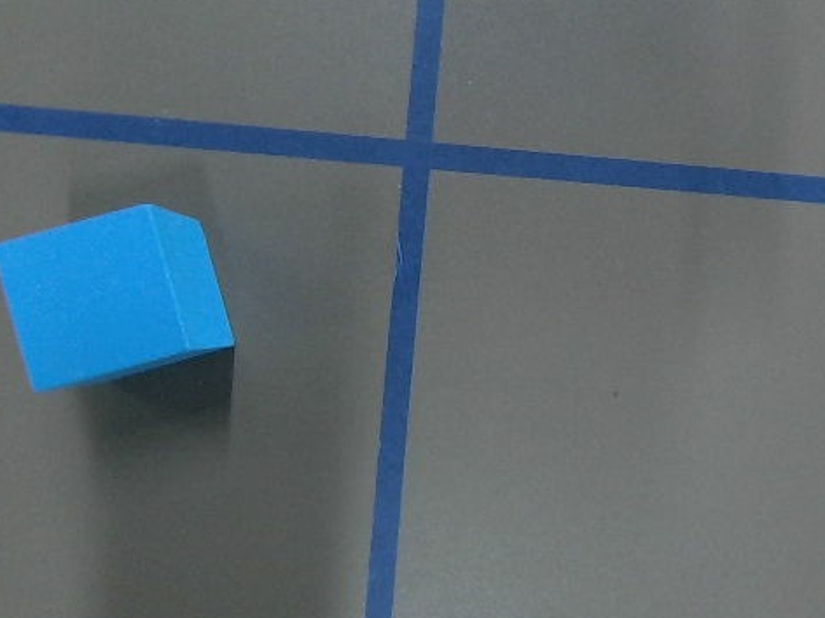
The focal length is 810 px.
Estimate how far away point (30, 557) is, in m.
0.299
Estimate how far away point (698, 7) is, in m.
0.310
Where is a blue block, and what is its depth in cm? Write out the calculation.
Pixel: (112, 295)
Opposite edges: (92, 219), (134, 372)
Span in pixels = √((134 − 92)² + (372 − 219)²) = 159 px
Physical span ≈ 5.0 cm
Depth = focal length × physical span / span in pixels = 810 × 5.0 / 159 = 25.5 cm
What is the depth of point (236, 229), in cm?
30.2
